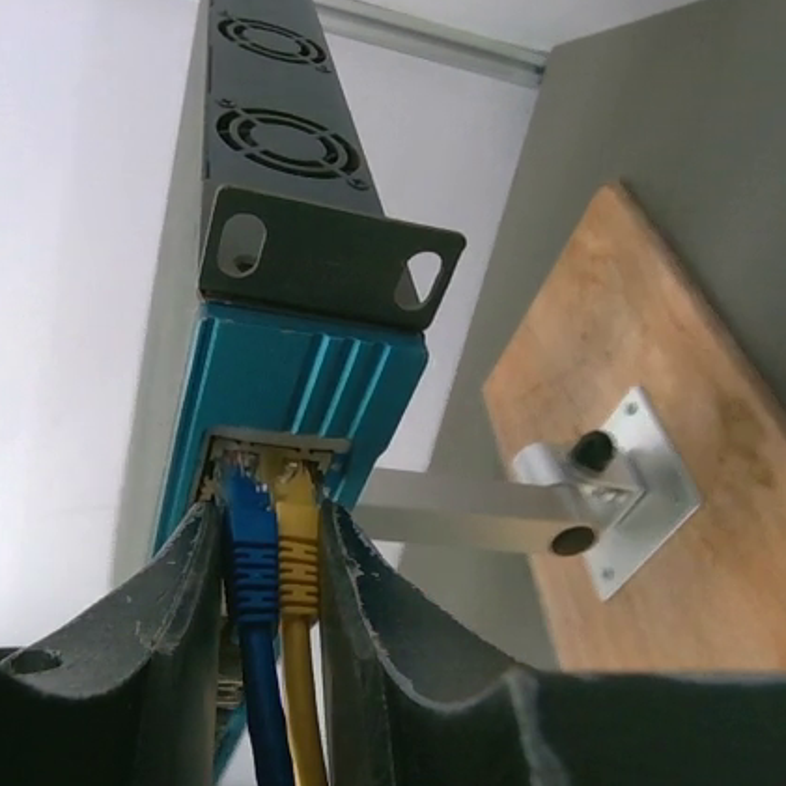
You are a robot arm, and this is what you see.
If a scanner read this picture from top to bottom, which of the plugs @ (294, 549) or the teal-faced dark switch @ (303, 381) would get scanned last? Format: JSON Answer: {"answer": "the plugs"}
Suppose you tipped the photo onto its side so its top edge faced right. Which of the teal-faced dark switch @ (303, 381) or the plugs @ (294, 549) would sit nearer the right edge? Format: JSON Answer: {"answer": "the teal-faced dark switch"}
